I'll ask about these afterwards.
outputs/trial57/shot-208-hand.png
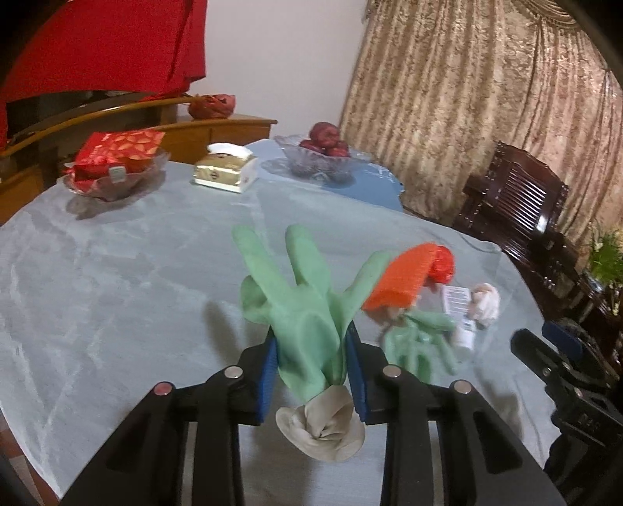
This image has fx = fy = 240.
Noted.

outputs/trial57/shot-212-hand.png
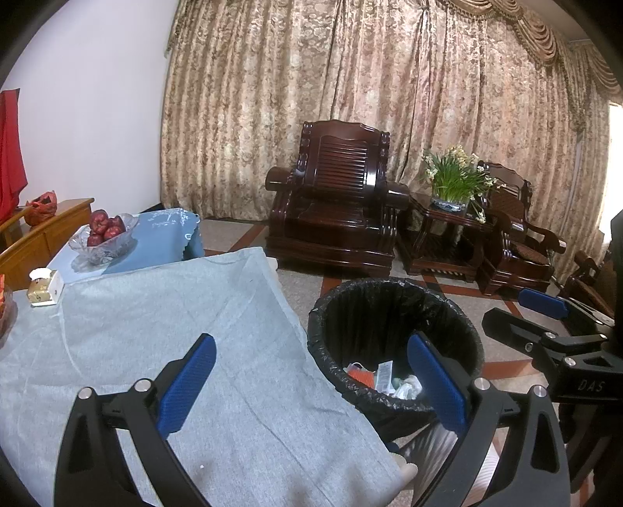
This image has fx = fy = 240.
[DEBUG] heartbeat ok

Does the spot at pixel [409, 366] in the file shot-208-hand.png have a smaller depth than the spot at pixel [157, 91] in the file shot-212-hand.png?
Yep.
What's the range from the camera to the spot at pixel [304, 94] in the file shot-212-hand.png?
162.4 cm.
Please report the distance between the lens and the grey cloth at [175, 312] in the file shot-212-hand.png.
40.6 cm.
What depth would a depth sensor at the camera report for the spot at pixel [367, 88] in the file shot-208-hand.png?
184.1 cm.
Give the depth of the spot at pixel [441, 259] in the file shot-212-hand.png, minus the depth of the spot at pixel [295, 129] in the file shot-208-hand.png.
-24.3 cm.
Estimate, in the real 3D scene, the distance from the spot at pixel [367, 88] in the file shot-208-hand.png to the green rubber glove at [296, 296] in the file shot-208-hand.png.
252.3 cm.
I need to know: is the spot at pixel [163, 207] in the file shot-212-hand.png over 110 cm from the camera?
Yep.
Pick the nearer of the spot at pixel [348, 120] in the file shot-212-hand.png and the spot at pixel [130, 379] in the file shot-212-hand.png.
The spot at pixel [130, 379] in the file shot-212-hand.png.
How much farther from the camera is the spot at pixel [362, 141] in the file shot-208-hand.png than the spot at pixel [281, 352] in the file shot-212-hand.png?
176.3 cm.
